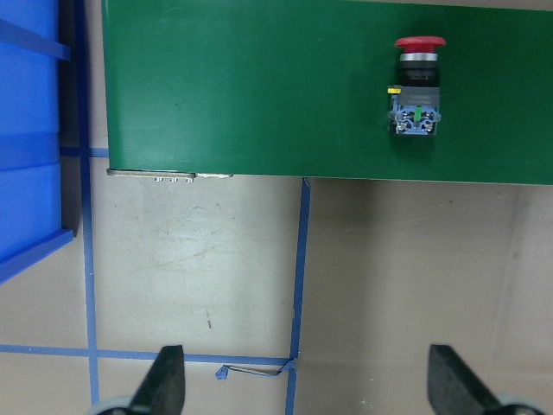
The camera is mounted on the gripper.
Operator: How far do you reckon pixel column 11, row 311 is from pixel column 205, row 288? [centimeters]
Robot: Roughly 22.8 centimeters in a straight line.
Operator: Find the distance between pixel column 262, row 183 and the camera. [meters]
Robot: Depth: 0.438 meters.
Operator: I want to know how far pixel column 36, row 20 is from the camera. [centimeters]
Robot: 35.4 centimeters, roughly.
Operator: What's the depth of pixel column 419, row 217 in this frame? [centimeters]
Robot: Roughly 44.7 centimeters.
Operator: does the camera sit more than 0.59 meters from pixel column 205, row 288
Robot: Nope
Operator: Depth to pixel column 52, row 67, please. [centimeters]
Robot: Around 38.8 centimeters.
